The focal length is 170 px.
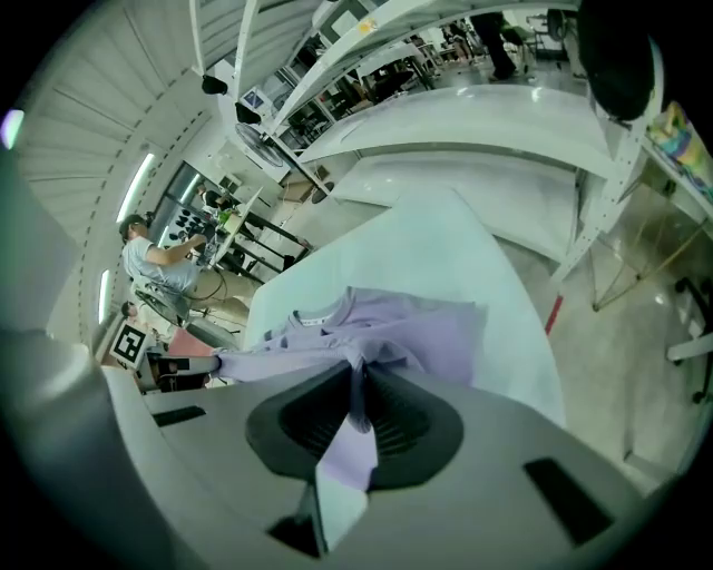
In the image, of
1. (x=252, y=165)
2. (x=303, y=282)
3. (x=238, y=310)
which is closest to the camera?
(x=303, y=282)

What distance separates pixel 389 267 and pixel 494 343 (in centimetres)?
17.0

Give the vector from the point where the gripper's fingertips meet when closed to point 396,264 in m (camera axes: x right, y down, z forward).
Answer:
(0.065, -0.078, 0.144)

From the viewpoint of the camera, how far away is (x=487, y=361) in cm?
13.7

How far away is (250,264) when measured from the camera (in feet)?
8.144

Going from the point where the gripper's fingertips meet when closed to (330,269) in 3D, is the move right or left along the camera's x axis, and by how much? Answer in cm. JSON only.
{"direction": "left", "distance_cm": 4.8}

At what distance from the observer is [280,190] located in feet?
11.787

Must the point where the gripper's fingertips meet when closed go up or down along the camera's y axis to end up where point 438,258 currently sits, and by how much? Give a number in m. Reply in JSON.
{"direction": "up", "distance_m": 0.083}

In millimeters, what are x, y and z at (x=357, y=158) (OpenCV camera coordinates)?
(-10, -1435, 1718)

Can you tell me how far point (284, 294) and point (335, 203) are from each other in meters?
1.728

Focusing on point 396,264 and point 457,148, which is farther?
point 457,148

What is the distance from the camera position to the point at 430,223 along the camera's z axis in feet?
0.801

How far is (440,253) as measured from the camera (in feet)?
0.709

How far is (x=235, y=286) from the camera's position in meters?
1.054

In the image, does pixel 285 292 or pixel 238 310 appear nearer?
pixel 285 292

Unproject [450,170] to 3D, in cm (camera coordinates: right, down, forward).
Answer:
(58.6, -69.7, 87.3)

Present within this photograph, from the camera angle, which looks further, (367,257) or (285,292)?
(285,292)

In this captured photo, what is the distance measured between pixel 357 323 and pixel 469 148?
1.346m

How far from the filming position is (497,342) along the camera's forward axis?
0.455ft

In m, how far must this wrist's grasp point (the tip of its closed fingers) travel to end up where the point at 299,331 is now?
0.214

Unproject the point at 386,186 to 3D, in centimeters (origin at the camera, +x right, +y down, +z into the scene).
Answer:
(21.4, -72.1, 117.5)

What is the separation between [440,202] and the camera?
24.8 centimetres

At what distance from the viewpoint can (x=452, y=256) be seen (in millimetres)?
204

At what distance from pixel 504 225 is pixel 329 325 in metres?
0.836

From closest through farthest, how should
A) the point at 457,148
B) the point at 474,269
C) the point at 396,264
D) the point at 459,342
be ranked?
the point at 459,342, the point at 474,269, the point at 396,264, the point at 457,148

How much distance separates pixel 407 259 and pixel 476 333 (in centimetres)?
13.6

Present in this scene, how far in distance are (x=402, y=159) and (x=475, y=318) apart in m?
1.499
